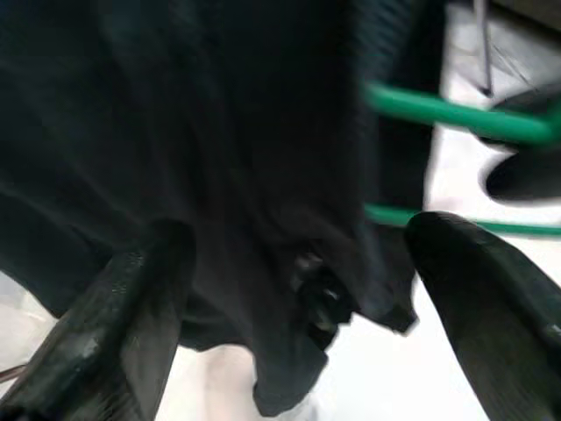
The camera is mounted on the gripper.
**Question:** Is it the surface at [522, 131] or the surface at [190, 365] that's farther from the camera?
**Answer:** The surface at [190, 365].

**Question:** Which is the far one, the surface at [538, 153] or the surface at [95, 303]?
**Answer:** The surface at [538, 153].

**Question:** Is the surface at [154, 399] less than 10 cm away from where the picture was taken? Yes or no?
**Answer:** Yes.

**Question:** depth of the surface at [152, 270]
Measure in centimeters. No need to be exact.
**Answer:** 7 cm.

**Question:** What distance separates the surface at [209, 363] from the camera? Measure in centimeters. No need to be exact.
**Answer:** 74 cm.

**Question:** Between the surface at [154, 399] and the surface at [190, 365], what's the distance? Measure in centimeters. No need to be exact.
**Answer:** 75 cm.

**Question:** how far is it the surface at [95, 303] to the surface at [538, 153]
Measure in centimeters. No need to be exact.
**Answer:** 12 cm.

